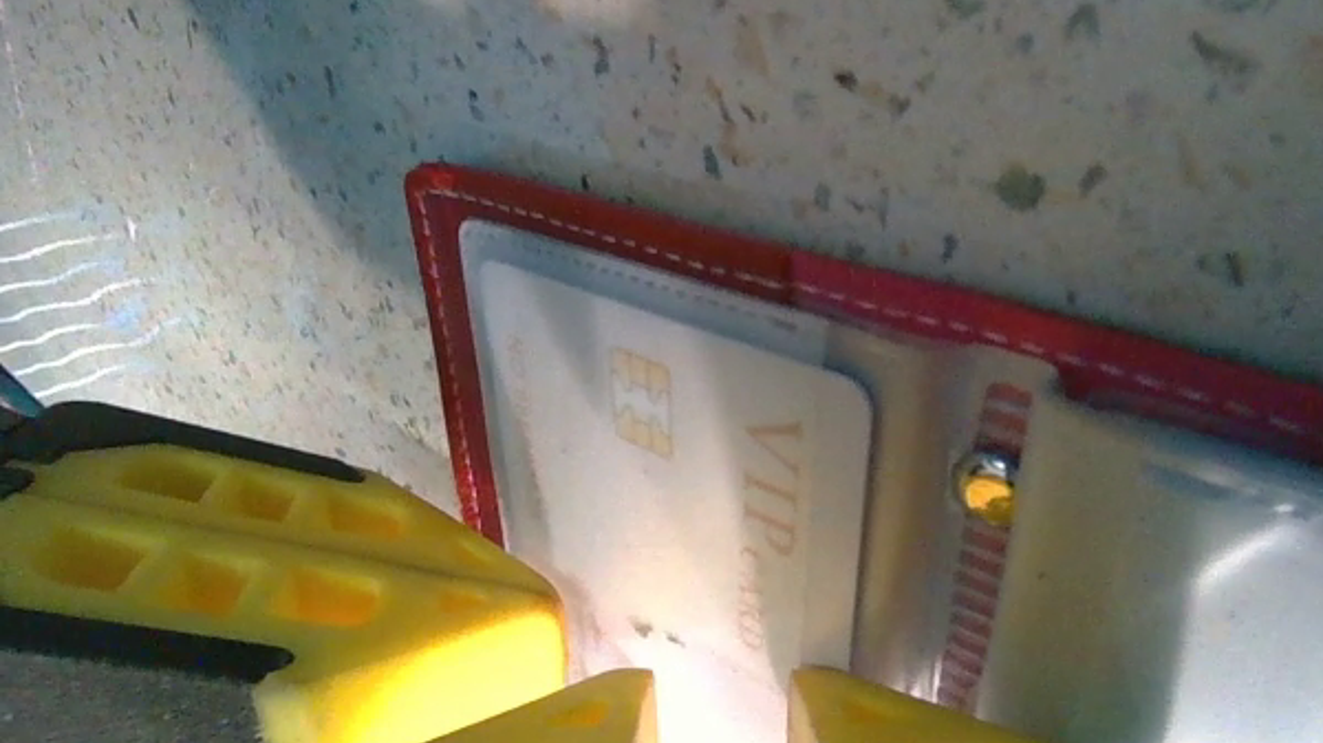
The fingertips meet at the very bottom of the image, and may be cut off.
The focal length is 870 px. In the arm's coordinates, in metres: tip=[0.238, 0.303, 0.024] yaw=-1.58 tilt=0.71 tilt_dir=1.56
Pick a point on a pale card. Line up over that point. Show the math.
Pale card: pixel (686, 494)
Where the gripper would land: (766, 671)
Offset right in the image ≈ -0.010 m
Offset up in the image ≈ 0.020 m
Image right, in the arm's axes = (cos(yaw), sin(yaw)) = (cos(-1.58), sin(-1.58)) = (-0.009, -1.000)
Image up, in the arm's axes = (-sin(yaw), cos(yaw)) = (1.000, -0.009)
Move = offset right * image right + offset up * image up = -0.010 * (-0.009, -1.000) + 0.020 * (1.000, -0.009) = (0.020, 0.010) m
Goal = tip + move = (0.238, 0.303) + (0.020, 0.010) = (0.258, 0.313) m
Length of the move = sqrt(0.020^2 + 0.010^2) = 0.022 m
Lined up before the move (within 0.02 m)? 0.022 >= 0.02, so no
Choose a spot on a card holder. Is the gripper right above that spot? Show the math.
Card holder: pixel (664, 241)
Where the gripper would land: (766, 671)
Offset right in the image ≈ -0.015 m
Offset up in the image ≈ 0.047 m
Image right, in the arm's axes = (cos(yaw), sin(yaw)) = (cos(-1.58), sin(-1.58)) = (-0.009, -1.000)
Image up, in the arm's axes = (-sin(yaw), cos(yaw)) = (1.000, -0.009)
Move = offset right * image right + offset up * image up = -0.015 * (-0.009, -1.000) + 0.047 * (1.000, -0.009) = (0.047, 0.015) m
Goal = tip + move = (0.238, 0.303) + (0.047, 0.015) = (0.285, 0.318) m
Length of the move = sqrt(0.047^2 + 0.015^2) = 0.049 m
Lined up (within 0.02 m)? 0.049 >= 0.02, so no
